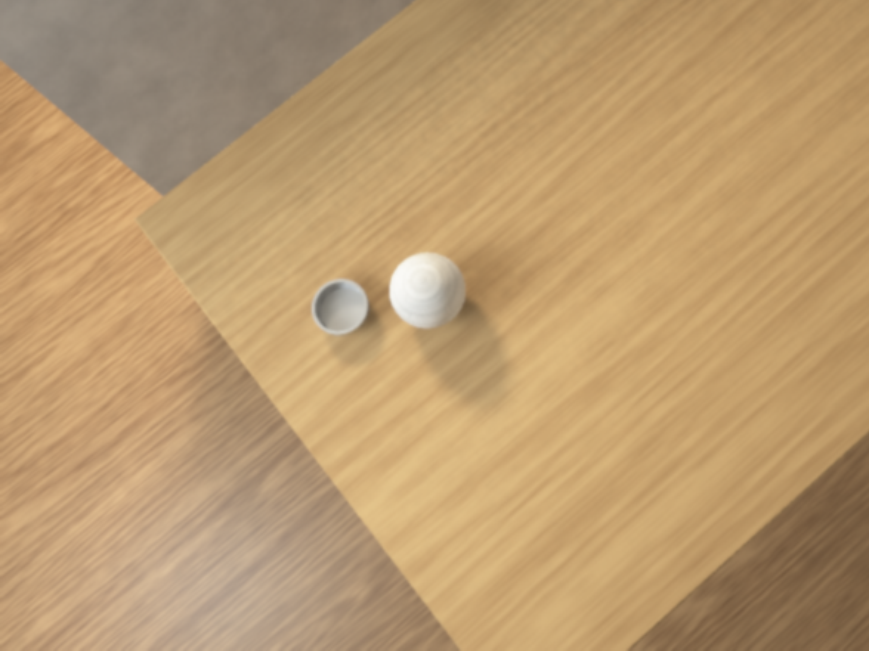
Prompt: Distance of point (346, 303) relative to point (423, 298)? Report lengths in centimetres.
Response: 10.0 cm

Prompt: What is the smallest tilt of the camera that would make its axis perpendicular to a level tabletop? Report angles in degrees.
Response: 16 deg

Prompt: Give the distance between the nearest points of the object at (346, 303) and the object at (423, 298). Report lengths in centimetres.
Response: 2.5 cm

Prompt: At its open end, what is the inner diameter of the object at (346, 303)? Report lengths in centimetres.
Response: 4.6 cm

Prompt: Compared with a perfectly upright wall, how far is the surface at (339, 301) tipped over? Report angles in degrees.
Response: 90 deg

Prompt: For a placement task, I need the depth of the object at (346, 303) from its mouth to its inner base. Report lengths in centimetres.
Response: 1.6 cm

